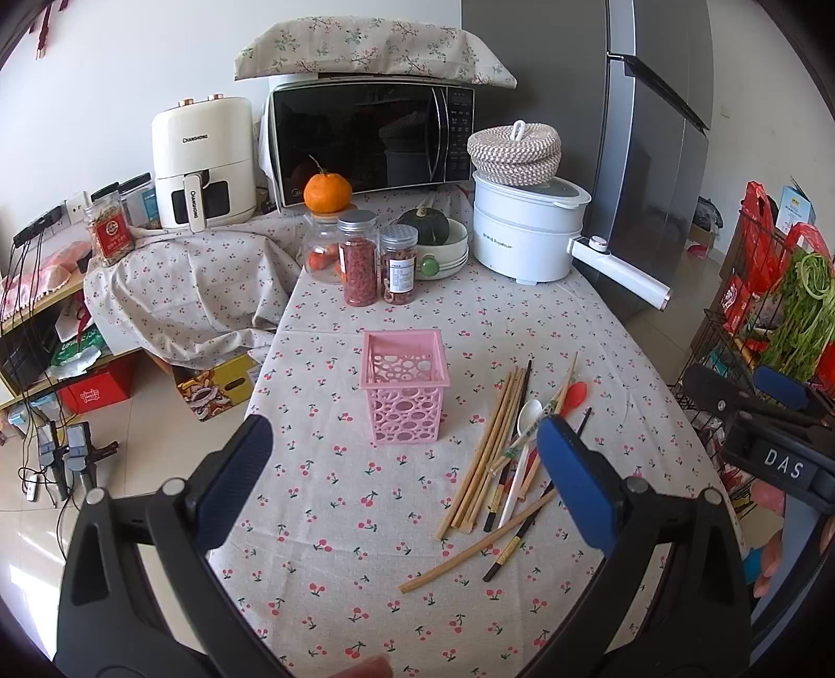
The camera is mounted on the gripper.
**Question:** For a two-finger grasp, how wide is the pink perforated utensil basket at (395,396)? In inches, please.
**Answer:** The breadth of the pink perforated utensil basket at (395,396) is about 2.8 inches.

